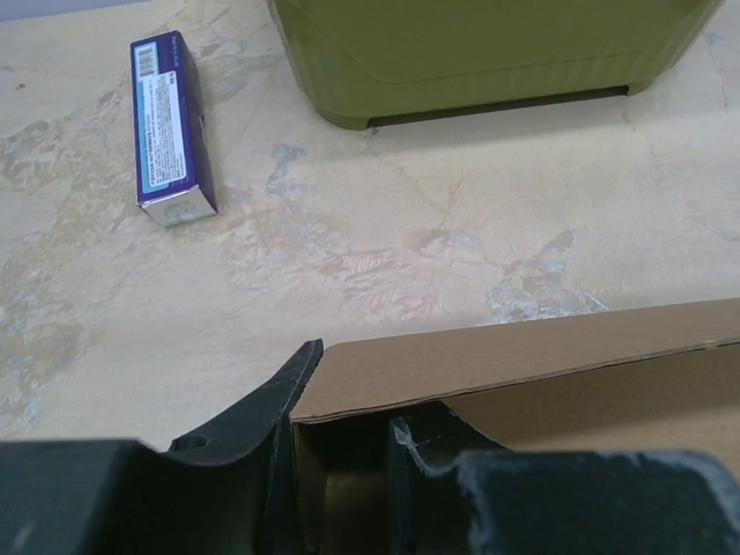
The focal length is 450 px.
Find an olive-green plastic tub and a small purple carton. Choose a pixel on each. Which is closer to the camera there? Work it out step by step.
Olive-green plastic tub: pixel (368, 58), depth ≈ 32.2 cm
Small purple carton: pixel (174, 168), depth ≈ 35.4 cm
Depths: 32.2 < 35.4
Answer: olive-green plastic tub
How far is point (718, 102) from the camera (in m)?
0.393
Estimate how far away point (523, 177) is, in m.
0.375
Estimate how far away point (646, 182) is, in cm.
36.6
